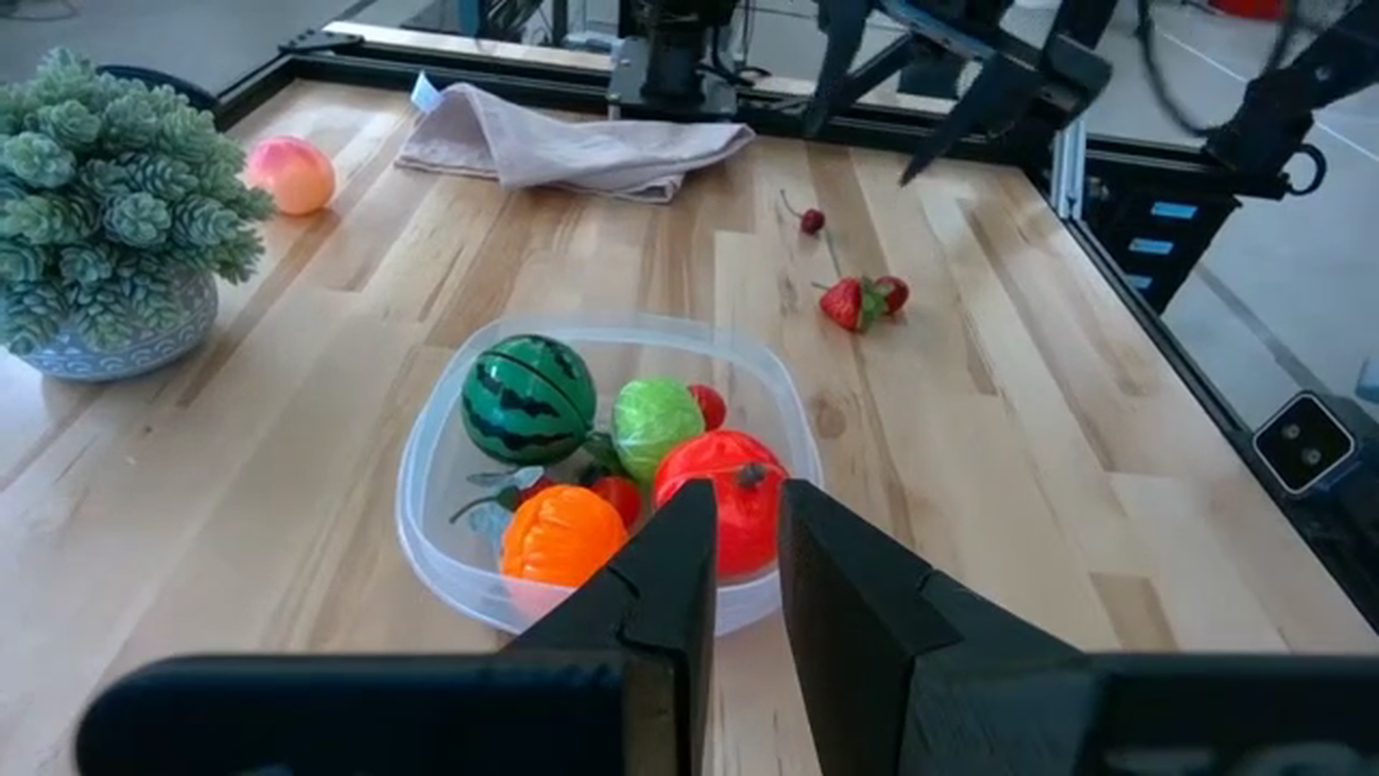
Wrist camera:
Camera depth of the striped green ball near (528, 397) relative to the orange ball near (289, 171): closer.
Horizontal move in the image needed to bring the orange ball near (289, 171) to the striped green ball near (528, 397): right.
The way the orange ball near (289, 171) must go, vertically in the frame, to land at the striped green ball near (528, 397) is down.
